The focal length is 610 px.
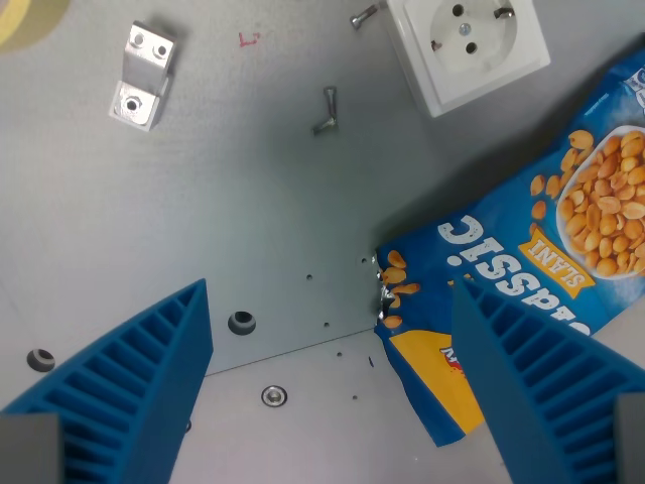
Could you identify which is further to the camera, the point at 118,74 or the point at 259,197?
the point at 259,197

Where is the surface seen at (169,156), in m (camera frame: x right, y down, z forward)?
(-0.088, -0.057, 0.351)

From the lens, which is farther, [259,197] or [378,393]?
[378,393]

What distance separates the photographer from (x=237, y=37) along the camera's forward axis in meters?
0.326

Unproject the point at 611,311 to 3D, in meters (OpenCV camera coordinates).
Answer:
(0.171, 0.033, 0.367)

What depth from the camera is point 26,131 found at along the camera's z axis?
34.4cm

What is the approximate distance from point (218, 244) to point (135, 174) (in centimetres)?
6.2

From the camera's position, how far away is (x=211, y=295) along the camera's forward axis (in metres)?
0.388

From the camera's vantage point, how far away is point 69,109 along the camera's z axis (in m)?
0.339

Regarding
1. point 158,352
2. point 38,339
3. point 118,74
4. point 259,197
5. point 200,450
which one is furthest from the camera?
point 200,450

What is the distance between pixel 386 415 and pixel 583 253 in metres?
0.173

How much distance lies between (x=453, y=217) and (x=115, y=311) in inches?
8.61

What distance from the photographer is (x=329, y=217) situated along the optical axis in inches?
14.50

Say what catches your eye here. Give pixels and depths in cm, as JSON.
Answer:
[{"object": "loose bolt", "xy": [331, 102], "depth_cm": 33.9}, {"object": "white power socket", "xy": [466, 43], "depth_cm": 30.0}, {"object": "small aluminium bracket", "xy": [143, 76], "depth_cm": 31.9}, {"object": "blue peanut bag", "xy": [549, 232], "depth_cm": 33.7}, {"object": "grey metal table", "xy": [202, 222], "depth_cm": 36.8}]

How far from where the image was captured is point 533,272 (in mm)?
343

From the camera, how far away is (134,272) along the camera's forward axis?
381 millimetres

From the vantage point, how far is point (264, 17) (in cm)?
32.2

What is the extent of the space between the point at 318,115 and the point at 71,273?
0.181 m
